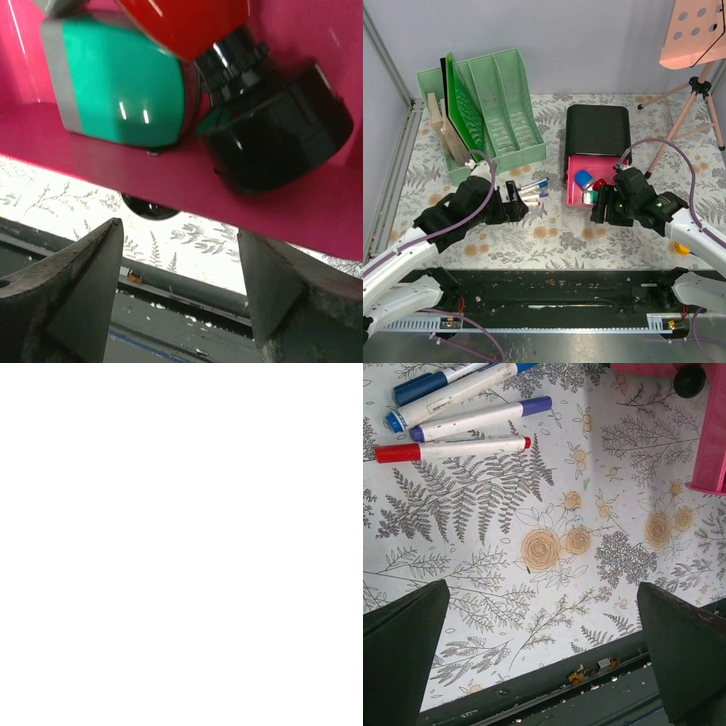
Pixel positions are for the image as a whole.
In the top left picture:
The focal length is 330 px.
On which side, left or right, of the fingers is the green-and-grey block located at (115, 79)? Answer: left
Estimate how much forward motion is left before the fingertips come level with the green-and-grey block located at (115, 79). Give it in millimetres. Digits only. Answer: 13
